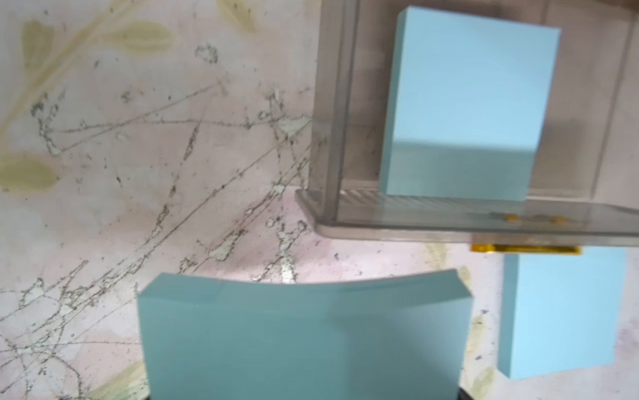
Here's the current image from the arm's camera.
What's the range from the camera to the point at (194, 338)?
70 millimeters.
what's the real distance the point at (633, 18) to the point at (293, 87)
204 millimeters.
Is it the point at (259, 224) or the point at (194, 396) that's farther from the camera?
The point at (259, 224).
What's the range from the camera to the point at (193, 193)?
164 millimeters.
